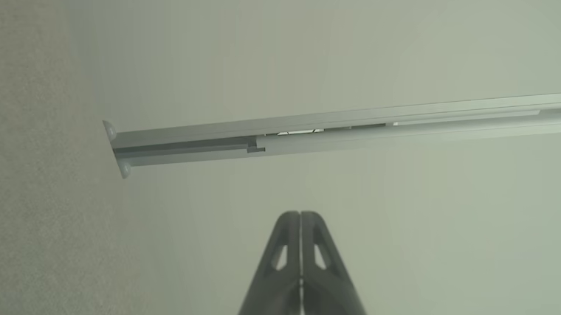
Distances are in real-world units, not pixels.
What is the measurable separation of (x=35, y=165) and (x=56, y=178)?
0.02 m

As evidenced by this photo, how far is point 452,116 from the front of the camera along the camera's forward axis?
608mm

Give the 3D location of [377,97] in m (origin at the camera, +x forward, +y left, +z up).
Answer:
(0.610, -0.164, 0.101)

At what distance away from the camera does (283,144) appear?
2.120 feet

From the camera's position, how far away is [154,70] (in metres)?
0.60

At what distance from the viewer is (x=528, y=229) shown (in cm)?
72.3

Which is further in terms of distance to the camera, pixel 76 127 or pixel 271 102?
pixel 271 102

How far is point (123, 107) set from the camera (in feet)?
2.08

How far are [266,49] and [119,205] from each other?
34.1cm

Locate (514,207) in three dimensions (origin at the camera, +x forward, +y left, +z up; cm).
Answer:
(70.2, -47.3, -10.2)

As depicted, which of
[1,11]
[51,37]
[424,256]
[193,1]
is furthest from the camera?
[424,256]

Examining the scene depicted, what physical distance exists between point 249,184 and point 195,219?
13.5cm

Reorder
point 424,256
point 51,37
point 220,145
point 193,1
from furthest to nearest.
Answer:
point 424,256
point 220,145
point 193,1
point 51,37

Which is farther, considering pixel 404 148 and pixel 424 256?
pixel 424 256

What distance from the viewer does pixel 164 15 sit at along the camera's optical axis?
0.57 meters

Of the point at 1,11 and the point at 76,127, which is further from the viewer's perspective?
the point at 76,127

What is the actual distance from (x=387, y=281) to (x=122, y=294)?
608 mm

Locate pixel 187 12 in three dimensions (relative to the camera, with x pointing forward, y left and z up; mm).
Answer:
(567, 141, 219)

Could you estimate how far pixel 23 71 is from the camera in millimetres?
239

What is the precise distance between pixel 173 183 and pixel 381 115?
0.40 meters

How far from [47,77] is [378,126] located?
500 mm

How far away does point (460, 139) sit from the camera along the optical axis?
620mm

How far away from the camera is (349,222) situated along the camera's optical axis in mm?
728
